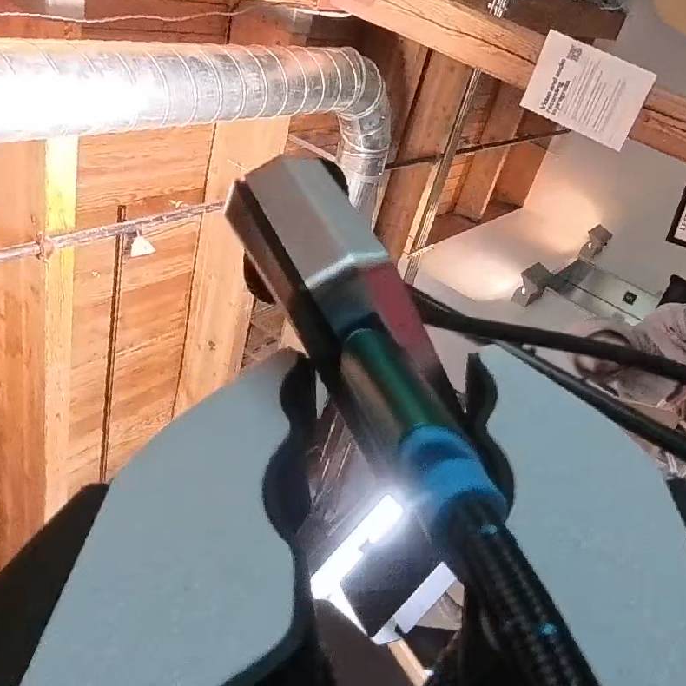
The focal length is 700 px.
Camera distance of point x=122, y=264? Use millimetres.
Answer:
3745 mm
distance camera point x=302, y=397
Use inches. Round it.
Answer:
5 in
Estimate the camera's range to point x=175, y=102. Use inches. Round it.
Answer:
94 in
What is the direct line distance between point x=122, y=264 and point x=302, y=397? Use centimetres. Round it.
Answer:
380 cm
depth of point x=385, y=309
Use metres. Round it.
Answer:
0.10 m
